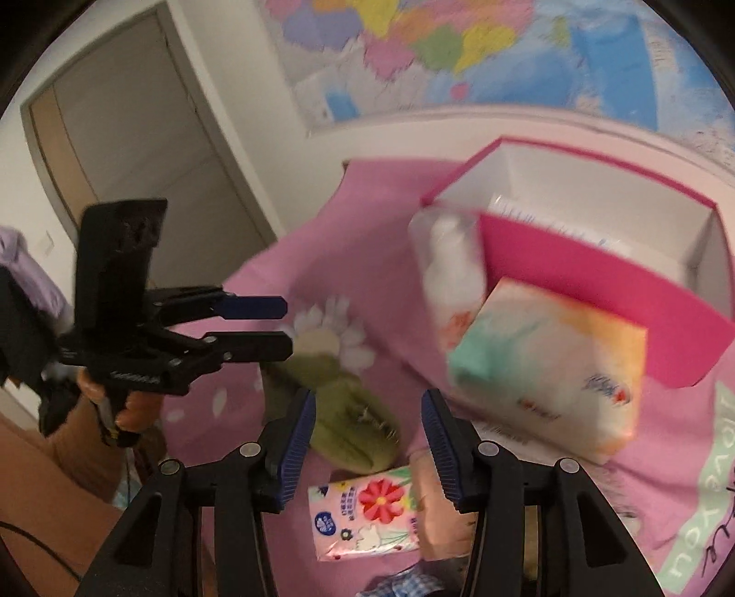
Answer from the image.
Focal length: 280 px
Please report the distance between the lens and the point at [439, 310]. (in metres)
0.188 metres
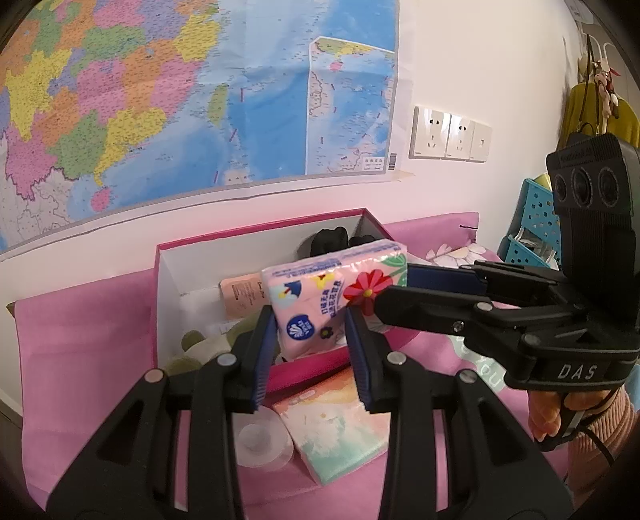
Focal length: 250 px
Please report the distance between the lens and the point at [221, 373]. (in metres)
0.070 metres
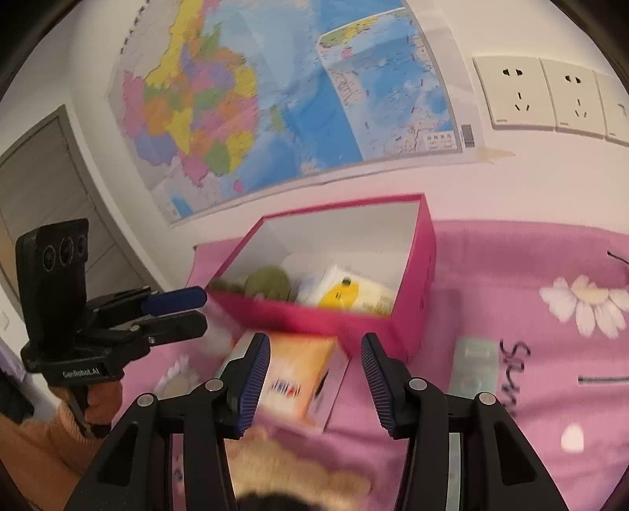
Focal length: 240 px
Please report the distance between the lens and the point at [497, 318]. (in metres)
0.207 metres
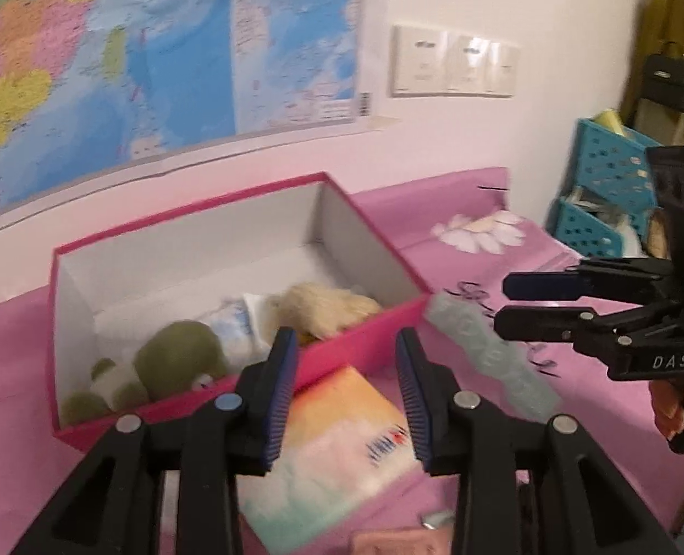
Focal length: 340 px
Please report the distance between the lens and the point at [569, 454]. (in metres)
0.054 metres
